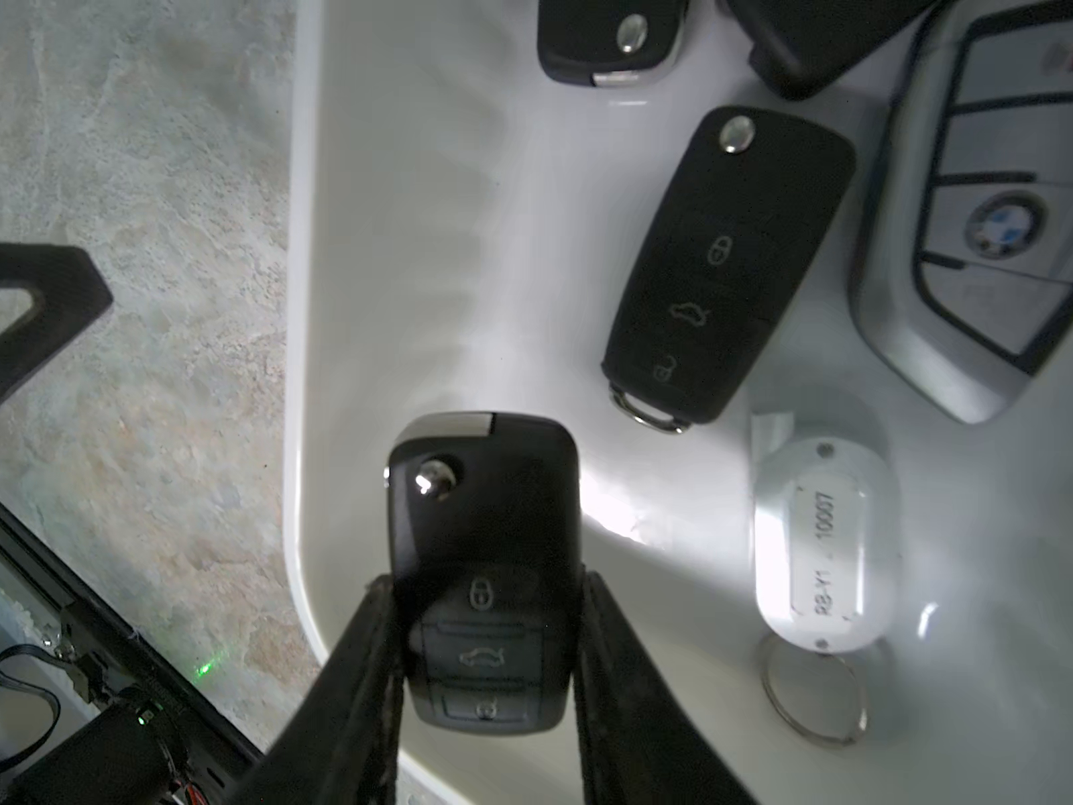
Of the silver key at (x=1006, y=208) and the white tag, the shallower in depth is the silver key.
The maximum extent of the white tag is roughly 2 inches.
From the lens, the black car key at (x=483, y=530) is about 3 inches away.
The segment joining the silver key at (x=1006, y=208) and the white tag at (x=825, y=544) has a length of 3 inches.
